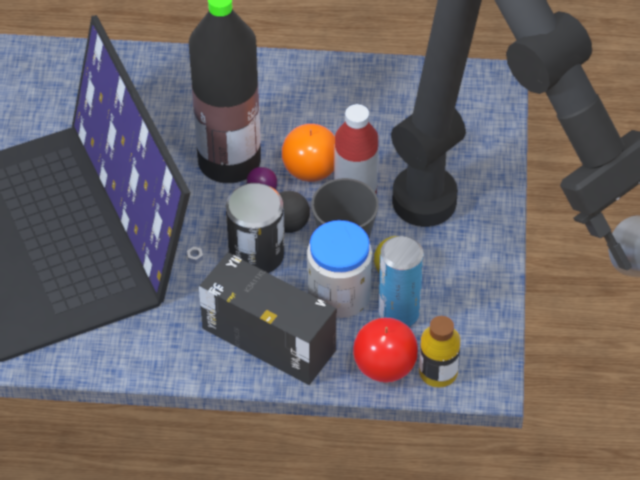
Guess how far pixel (544, 7) is from the lens. -> 2.29 m.
Estimate depth: pixel (353, 171). -> 2.69 m.
Distance, the laptop at (87, 214) to the ball at (294, 211)? -> 0.28 m.
